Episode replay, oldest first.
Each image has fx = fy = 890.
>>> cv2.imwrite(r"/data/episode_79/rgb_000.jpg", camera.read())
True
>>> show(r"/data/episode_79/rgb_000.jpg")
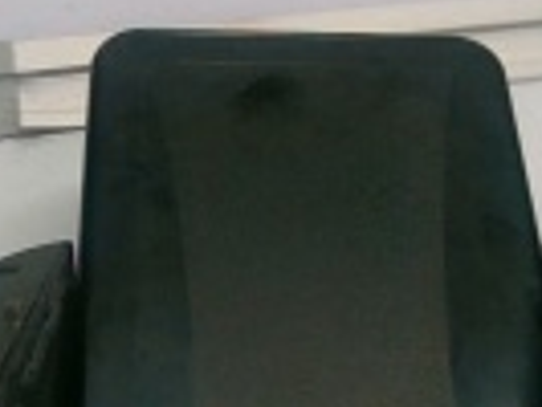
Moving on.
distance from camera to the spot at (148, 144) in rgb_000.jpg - 94 mm
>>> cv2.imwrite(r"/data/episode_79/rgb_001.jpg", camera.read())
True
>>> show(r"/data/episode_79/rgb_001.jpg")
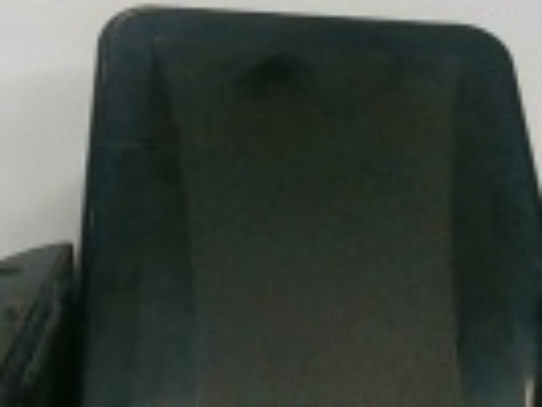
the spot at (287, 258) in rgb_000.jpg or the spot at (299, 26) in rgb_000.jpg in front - the spot at (287, 258) in rgb_000.jpg
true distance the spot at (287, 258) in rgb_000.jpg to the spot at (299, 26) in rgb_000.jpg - 75 mm
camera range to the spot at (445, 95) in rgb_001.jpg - 99 mm
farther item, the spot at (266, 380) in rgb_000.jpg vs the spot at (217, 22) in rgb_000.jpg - the spot at (217, 22) in rgb_000.jpg
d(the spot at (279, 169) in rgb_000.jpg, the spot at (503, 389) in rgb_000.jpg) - 31 mm
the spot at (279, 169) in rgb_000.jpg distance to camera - 94 mm
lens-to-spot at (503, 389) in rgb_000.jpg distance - 82 mm
